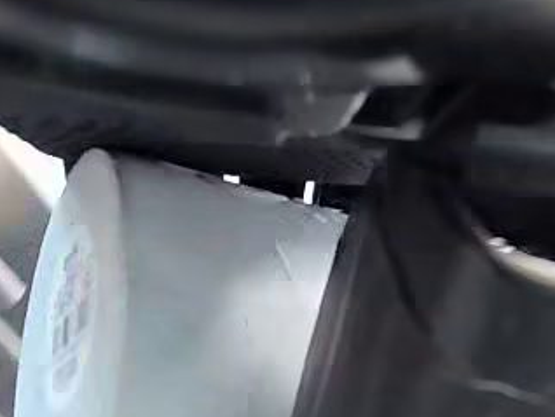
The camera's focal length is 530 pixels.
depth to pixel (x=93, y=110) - 67 millimeters
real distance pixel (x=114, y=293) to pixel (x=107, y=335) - 6 millimeters
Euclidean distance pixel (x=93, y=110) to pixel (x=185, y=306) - 29 millimeters
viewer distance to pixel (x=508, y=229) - 61 millimeters
